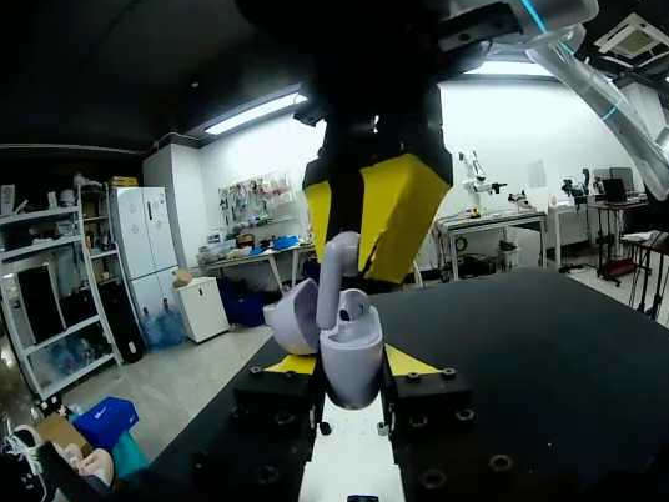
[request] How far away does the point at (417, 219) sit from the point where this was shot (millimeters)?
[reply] ~81 mm
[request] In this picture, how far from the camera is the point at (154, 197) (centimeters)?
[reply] ~281.0 cm
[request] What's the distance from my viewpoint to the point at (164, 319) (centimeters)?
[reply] ~235.5 cm
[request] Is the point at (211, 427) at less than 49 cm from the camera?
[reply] yep
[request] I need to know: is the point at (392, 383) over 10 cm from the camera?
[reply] nope
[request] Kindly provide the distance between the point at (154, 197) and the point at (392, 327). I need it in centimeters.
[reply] ~350.8 cm
